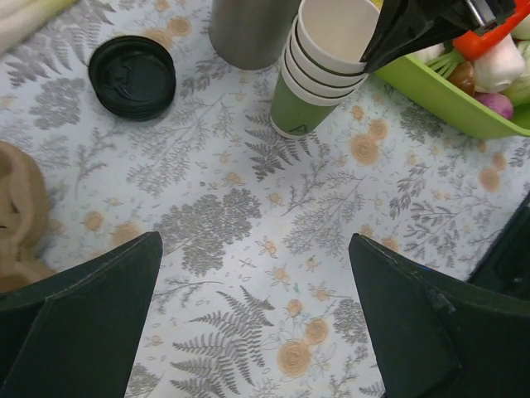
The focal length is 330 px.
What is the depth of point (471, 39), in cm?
39.4
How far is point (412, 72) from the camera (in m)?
0.428
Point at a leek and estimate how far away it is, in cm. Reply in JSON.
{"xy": [26, 18], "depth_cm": 36.1}
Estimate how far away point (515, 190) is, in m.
0.514
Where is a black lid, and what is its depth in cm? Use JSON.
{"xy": [131, 70], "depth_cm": 37.1}
